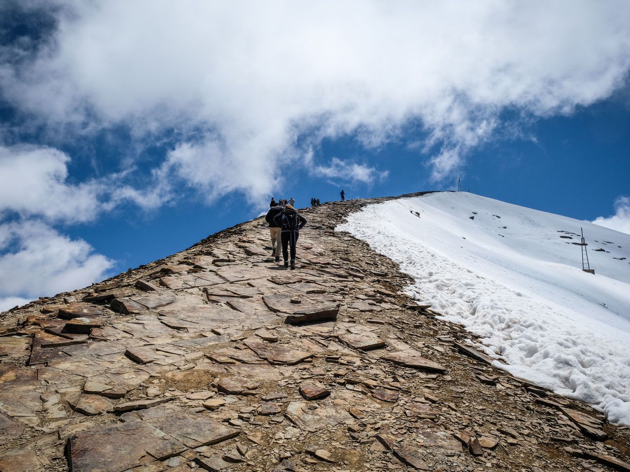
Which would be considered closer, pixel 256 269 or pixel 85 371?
pixel 85 371

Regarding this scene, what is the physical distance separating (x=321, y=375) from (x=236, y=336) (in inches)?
92.2

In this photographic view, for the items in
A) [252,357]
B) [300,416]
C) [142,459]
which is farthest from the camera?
[252,357]

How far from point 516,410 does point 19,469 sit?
23.5ft

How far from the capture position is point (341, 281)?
12857 millimetres

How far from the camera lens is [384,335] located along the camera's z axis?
8690 millimetres

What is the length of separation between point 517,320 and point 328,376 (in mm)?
6256

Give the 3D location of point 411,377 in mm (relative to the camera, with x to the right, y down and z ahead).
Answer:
(1852, 2747, 6839)

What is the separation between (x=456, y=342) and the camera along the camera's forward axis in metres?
8.87

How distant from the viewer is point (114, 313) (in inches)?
332

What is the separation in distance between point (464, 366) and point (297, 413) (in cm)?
434

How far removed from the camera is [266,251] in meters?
16.4

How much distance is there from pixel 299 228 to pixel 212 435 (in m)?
9.99

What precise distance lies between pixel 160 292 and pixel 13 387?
4.84 m

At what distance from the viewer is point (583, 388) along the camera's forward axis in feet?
22.9

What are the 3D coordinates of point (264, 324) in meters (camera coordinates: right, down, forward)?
(-1.22, 2.16, 8.55)

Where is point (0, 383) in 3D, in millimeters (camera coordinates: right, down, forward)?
(-4698, 2207, 5251)

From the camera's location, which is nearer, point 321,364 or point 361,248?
point 321,364

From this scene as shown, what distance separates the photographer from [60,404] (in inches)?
193

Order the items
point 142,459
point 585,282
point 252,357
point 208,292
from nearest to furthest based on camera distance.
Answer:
point 142,459 → point 252,357 → point 208,292 → point 585,282

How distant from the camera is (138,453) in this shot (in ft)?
13.3

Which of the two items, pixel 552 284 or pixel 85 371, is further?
pixel 552 284

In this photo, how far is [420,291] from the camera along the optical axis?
12455 millimetres
